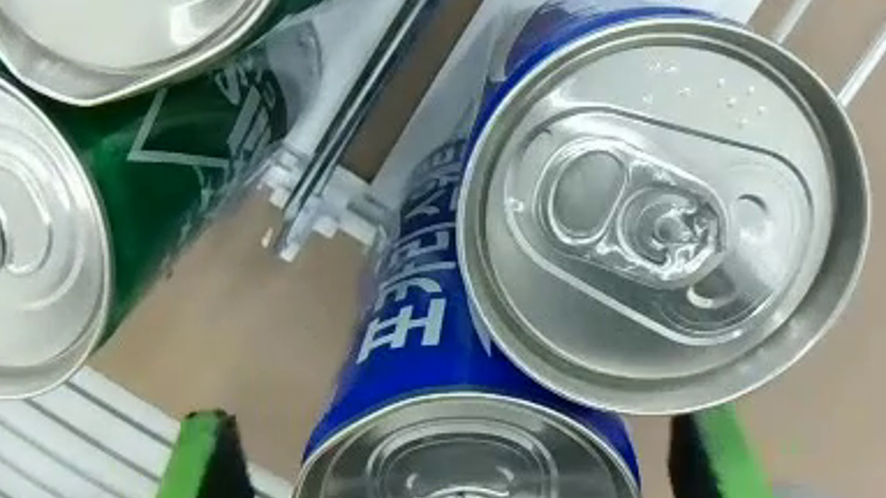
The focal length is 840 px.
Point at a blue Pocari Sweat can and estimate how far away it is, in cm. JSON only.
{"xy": [667, 193], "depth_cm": 9.6}
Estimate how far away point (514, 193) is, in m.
0.097
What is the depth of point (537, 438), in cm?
11.0
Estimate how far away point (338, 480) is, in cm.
11.3
